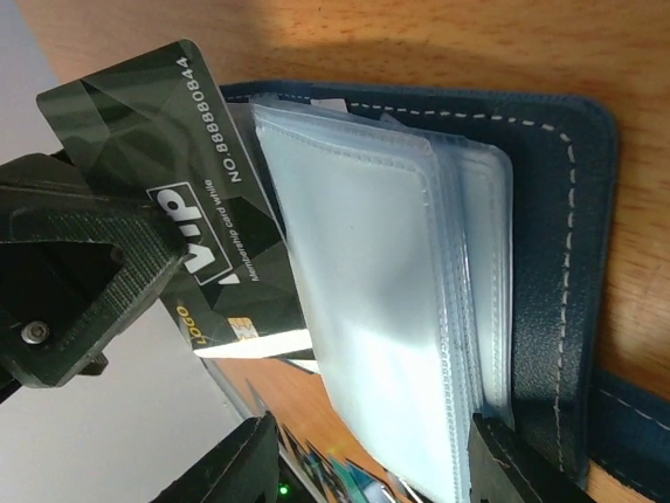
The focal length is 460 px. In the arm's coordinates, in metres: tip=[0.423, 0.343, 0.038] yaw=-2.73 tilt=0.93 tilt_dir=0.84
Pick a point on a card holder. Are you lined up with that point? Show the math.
Card holder: pixel (559, 140)
Where the gripper would land if lowered straight down: (414, 409)
Error right in the picture ≈ 0.008 m
Error up in the picture ≈ 0.063 m
Picture right, in the arm's axes = (cos(yaw), sin(yaw)) = (cos(-2.73), sin(-2.73)) = (-0.916, -0.400)
Picture up, in the arm's axes = (-sin(yaw), cos(yaw)) = (0.400, -0.916)
Move = error right · picture right + error up · picture up = 0.008 · (-0.916, -0.400) + 0.063 · (0.400, -0.916) = (0.018, -0.061) m
Target = tip + move = (0.423, 0.343) + (0.018, -0.061) = (0.441, 0.282) m
Distance to move = √(0.018² + (-0.061)²) = 0.064 m
Lined up (within 0.02 m)? 0.064 ≥ 0.02, so no
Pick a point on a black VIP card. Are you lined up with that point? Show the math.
Black VIP card: pixel (144, 125)
Where the gripper would land if lowered straight down: (414, 409)
Error right in the picture ≈ -0.073 m
Error up in the picture ≈ 0.043 m
Picture right, in the arm's axes = (cos(yaw), sin(yaw)) = (cos(-2.73), sin(-2.73)) = (-0.916, -0.400)
Picture up, in the arm's axes = (-sin(yaw), cos(yaw)) = (0.400, -0.916)
Move = error right · picture right + error up · picture up = -0.073 · (-0.916, -0.400) + 0.043 · (0.400, -0.916) = (0.084, -0.010) m
Target = tip + move = (0.423, 0.343) + (0.084, -0.010) = (0.507, 0.333) m
Distance to move = √(0.084² + (-0.010)²) = 0.085 m
Lined up (within 0.02 m)? 0.085 ≥ 0.02, so no
